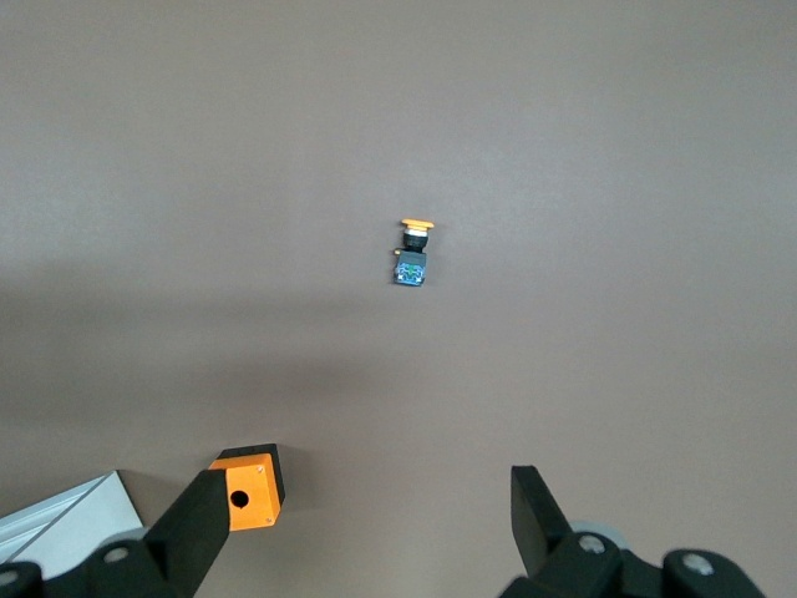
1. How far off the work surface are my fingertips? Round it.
44 cm
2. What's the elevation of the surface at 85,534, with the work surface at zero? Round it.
10 cm
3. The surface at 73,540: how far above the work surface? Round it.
12 cm
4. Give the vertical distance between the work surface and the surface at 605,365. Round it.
0 cm
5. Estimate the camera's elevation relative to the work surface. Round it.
60 cm
